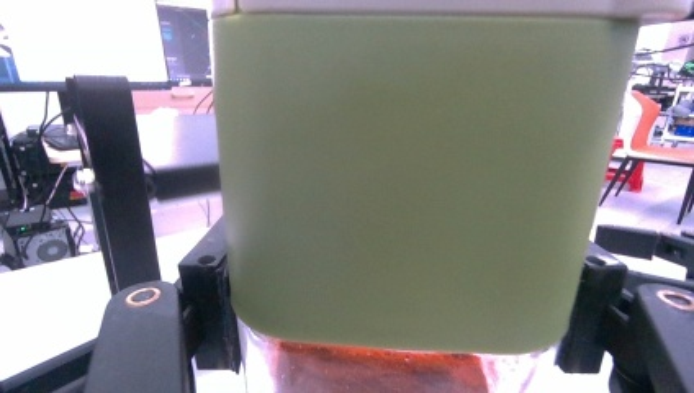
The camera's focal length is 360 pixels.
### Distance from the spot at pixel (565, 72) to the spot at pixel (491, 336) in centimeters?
4.5

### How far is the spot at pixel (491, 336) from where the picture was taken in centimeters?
6.3

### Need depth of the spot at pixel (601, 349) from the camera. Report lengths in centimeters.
7.5

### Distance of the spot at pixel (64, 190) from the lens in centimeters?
220.3

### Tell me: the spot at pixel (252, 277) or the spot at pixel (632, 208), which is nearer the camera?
spot at pixel (252, 277)

